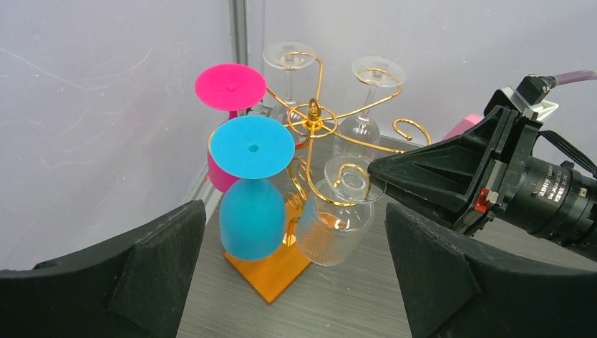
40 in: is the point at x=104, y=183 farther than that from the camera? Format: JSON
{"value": false}
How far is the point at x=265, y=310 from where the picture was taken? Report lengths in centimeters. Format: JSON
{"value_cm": 51.3}
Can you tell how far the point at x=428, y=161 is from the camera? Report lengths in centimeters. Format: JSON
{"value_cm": 25.3}
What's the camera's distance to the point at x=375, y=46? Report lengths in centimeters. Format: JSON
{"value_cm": 66.0}
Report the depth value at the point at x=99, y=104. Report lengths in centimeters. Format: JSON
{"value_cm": 37.6}
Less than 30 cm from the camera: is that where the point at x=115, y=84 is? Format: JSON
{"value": false}
